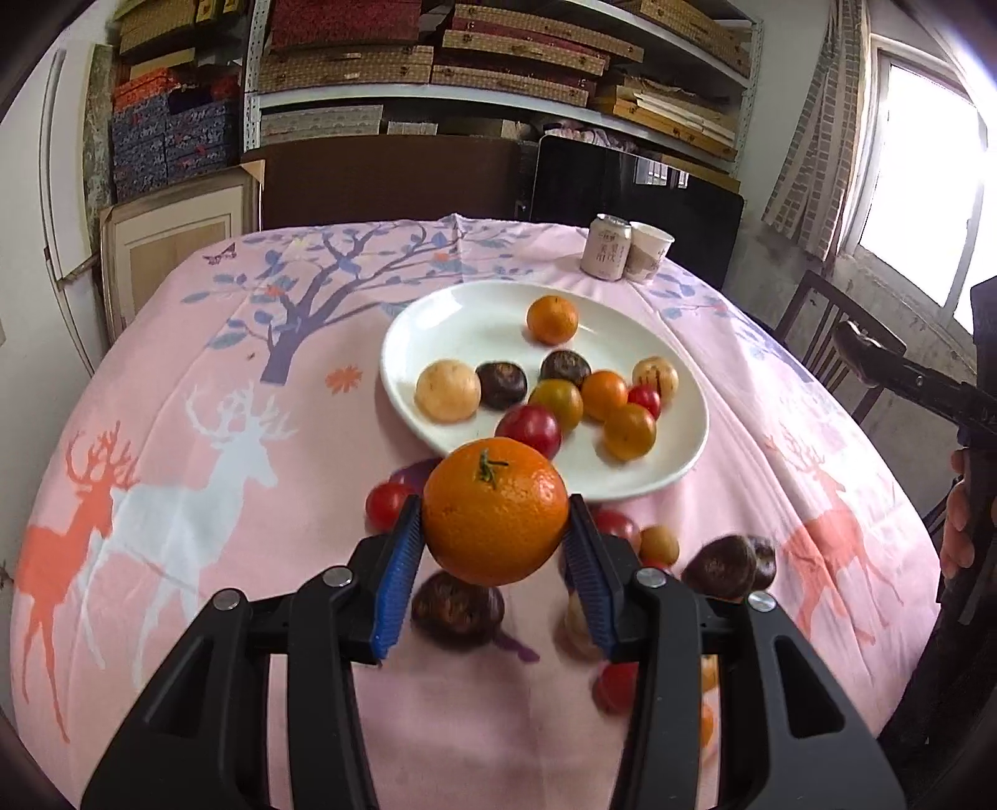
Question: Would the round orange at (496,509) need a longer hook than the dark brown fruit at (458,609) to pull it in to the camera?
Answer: No.

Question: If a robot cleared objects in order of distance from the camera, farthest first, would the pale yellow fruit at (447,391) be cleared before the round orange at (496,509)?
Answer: Yes.

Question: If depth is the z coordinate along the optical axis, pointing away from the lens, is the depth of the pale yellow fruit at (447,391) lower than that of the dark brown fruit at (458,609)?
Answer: No.

